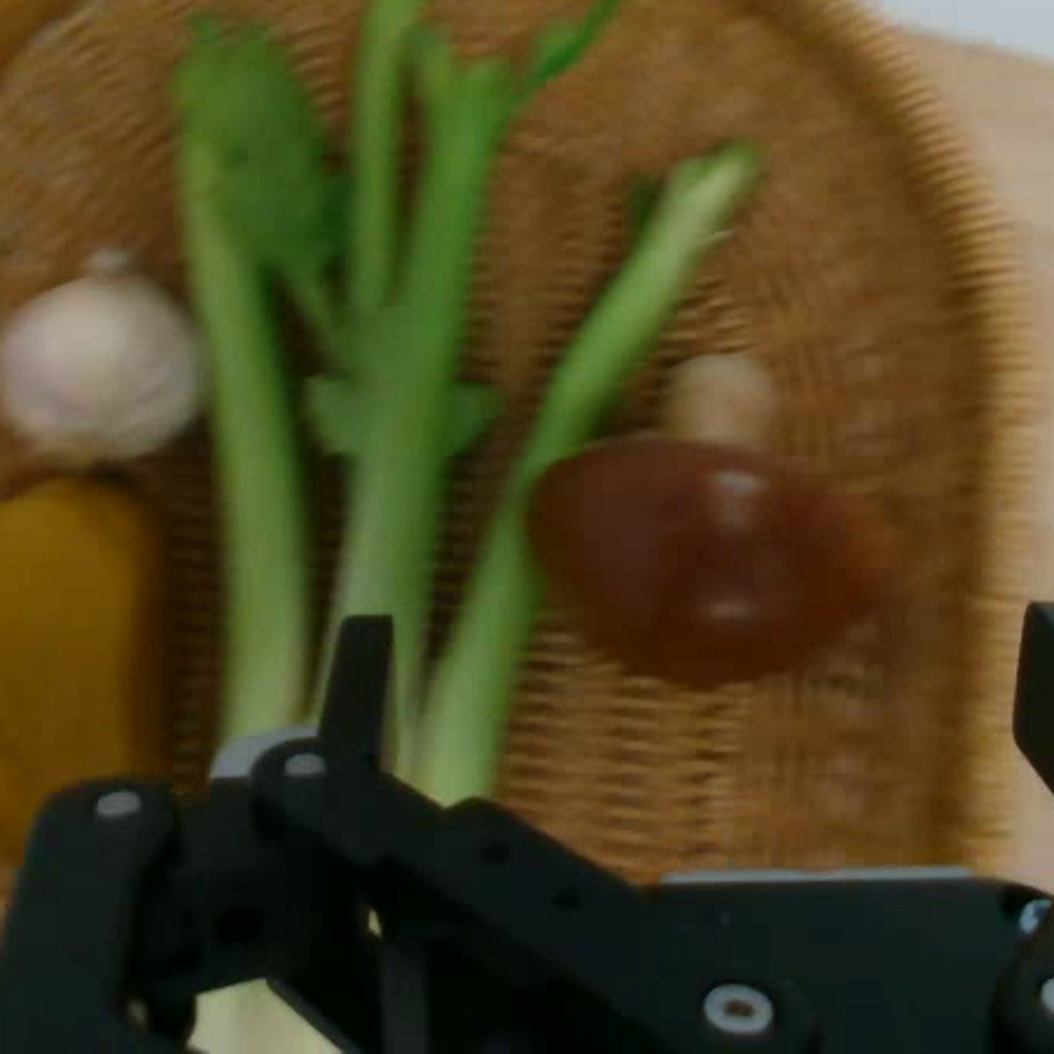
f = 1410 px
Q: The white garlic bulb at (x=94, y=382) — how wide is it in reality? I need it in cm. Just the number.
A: 4.8
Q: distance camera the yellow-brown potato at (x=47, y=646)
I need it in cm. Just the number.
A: 32.2
